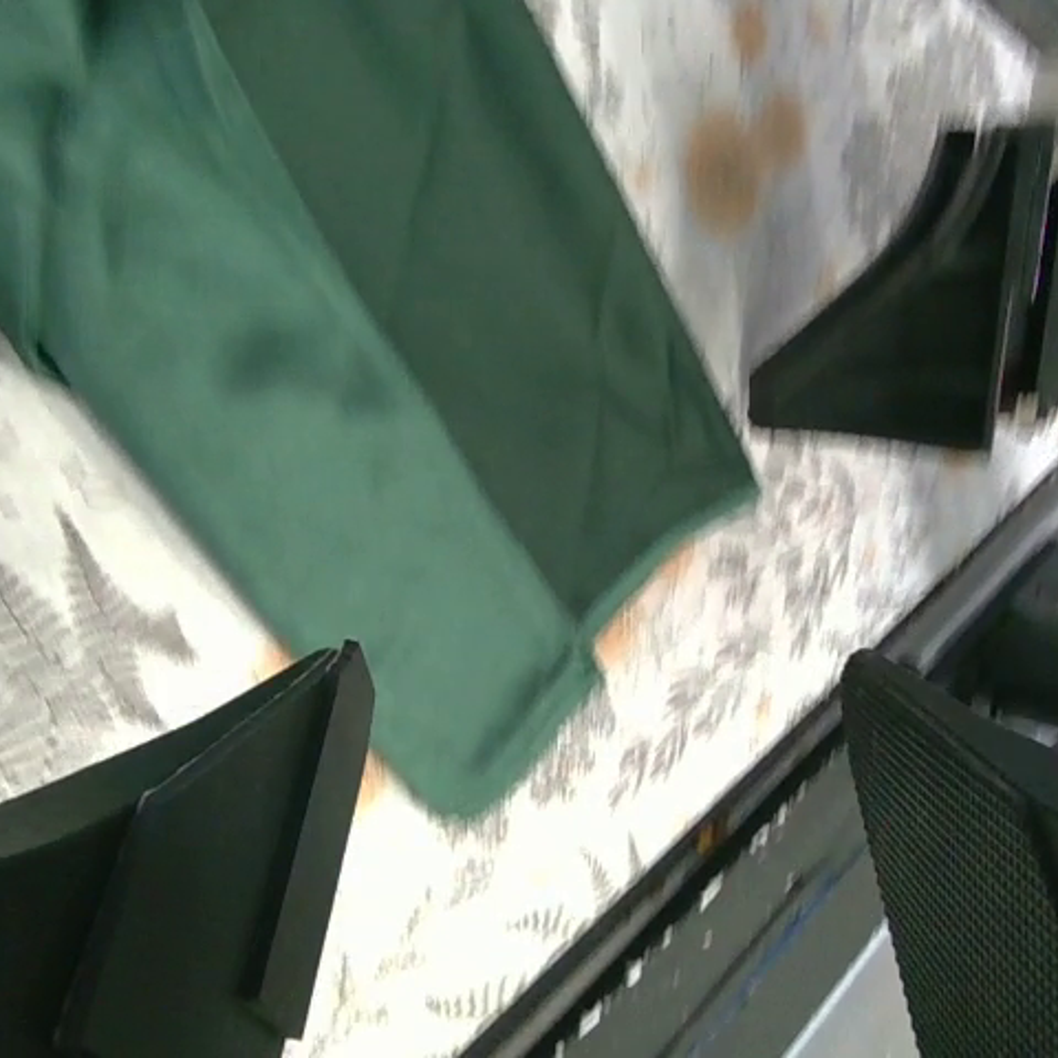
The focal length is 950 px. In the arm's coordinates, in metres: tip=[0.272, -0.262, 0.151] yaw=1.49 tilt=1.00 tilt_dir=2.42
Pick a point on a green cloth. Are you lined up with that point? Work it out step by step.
Green cloth: pixel (47, 120)
Where the gripper would land, going straight down: (245, 559)
Error right in the image ~ -0.042 m
Error up in the image ~ 0.100 m
Image right, in the arm's axes = (cos(yaw), sin(yaw)) = (cos(1.49), sin(1.49)) = (0.081, 0.997)
Image up, in the arm's axes = (-sin(yaw), cos(yaw)) = (-0.997, 0.081)
Move = error right * image right + error up * image up = -0.042 * (0.081, 0.997) + 0.100 * (-0.997, 0.081) = (-0.103, -0.034) m
New position = tip + move = (0.272, -0.262) + (-0.103, -0.034) = (0.169, -0.296) m
Distance to move = sqrt((-0.103)**2 + (-0.034)**2) = 0.108 m
Lined up (within 0.02 m)? 0.108 >= 0.02, so no
